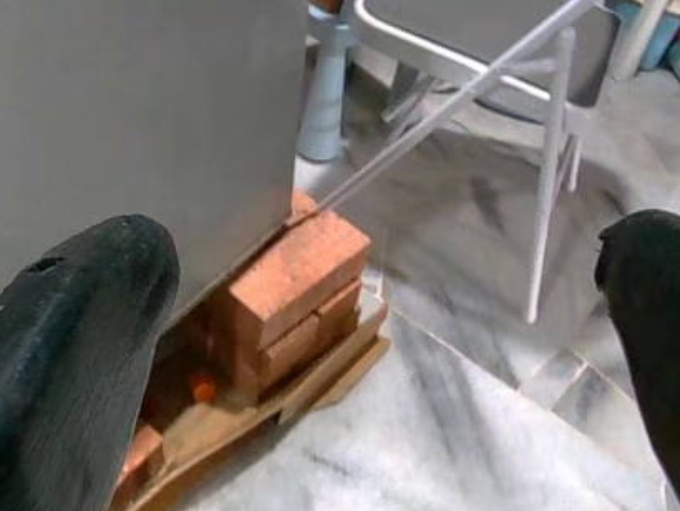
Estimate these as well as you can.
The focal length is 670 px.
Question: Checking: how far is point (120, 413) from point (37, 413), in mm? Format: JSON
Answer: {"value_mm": 23}

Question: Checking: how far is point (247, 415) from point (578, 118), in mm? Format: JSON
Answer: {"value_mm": 595}

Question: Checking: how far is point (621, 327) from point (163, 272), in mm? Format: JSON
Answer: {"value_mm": 68}

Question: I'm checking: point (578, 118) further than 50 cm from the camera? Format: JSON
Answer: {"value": true}

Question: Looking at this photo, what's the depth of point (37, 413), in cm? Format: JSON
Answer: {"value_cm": 6.4}

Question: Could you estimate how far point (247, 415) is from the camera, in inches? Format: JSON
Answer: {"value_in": 36.1}

